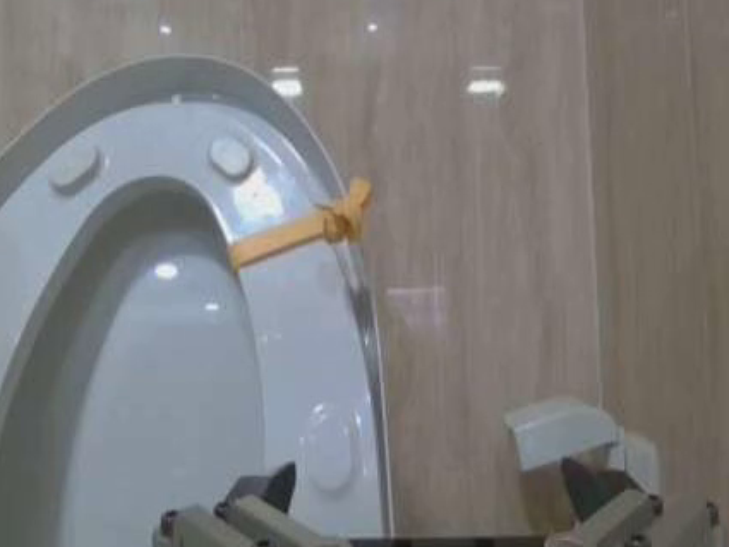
Prompt: Measure pixel <287, 79> to pixel <345, 96>, straight line. [cm] Return JSON.
Response: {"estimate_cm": 7}

Prompt: What is the depth value of pixel <695, 412>? [cm] Return JSON.
Response: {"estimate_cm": 44}

Prompt: Roughly how far is pixel <263, 24> from pixel <695, 412> in the actual scene? [cm] Return JSON.
Response: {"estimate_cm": 57}

Prompt: Depth of pixel <119, 30> from the viewer? [cm] Return JSON.
Response: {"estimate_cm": 70}

Prompt: I'm checking: pixel <263, 24> further than 100 cm from the camera? Return JSON.
Response: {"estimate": false}

Prompt: Say the depth of pixel <345, 96>. [cm] Return JSON.
Response: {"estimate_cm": 68}

Prompt: Could you estimate how far pixel <287, 79> is from the camera? [cm] Return JSON.
Response: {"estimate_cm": 69}

